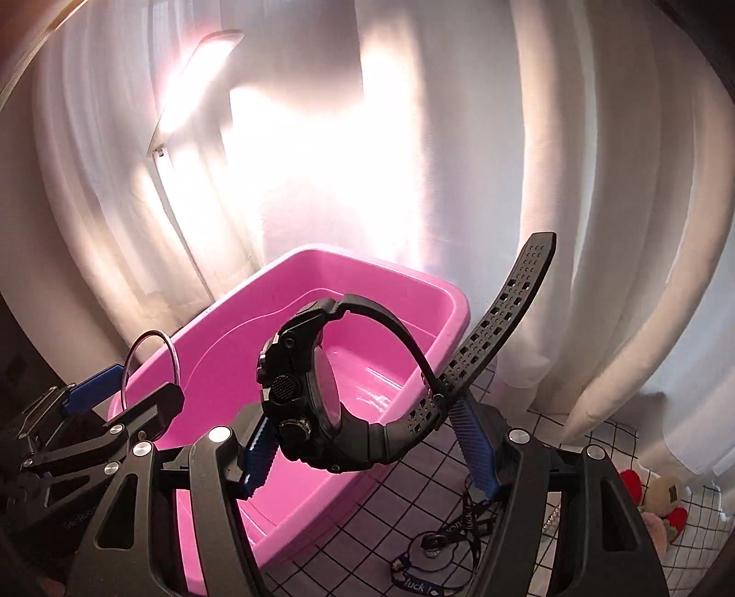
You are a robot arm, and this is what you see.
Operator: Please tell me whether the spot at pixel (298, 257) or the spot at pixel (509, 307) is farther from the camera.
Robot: the spot at pixel (298, 257)
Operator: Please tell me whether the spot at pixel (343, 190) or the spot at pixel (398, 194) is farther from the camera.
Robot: the spot at pixel (343, 190)
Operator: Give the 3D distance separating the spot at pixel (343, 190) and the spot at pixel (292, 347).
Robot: 349 millimetres
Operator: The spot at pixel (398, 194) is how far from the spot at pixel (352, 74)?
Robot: 175 millimetres
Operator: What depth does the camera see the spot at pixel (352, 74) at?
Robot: 251 millimetres
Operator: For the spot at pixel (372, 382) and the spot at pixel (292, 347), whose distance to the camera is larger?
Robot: the spot at pixel (372, 382)
